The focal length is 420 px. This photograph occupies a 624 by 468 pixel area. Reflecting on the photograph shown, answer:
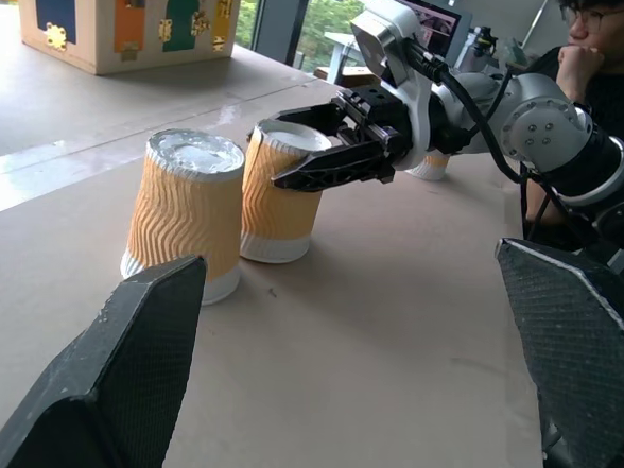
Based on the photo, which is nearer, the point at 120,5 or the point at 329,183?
the point at 329,183

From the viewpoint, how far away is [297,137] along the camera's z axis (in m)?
0.28

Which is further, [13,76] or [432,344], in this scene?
[13,76]

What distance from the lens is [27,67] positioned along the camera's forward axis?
46.2 cm

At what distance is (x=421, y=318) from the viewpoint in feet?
0.96

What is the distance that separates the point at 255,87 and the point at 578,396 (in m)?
0.62

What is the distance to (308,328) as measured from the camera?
0.837ft

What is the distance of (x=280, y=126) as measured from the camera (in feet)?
0.94

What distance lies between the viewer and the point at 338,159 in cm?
26.9

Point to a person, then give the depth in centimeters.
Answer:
[601, 50], 87.1 centimeters

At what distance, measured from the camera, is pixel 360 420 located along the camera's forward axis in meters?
0.21

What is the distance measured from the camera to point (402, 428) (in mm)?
215

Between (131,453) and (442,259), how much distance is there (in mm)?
335

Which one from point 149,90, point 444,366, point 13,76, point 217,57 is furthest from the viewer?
point 217,57

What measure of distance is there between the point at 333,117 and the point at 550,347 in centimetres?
27.9

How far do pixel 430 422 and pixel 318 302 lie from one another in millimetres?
99

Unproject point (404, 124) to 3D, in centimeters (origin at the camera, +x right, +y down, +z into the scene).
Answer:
(6.5, -7.6, 29.2)

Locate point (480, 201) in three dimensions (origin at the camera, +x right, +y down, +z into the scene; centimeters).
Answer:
(20.5, -4.0, 50.7)
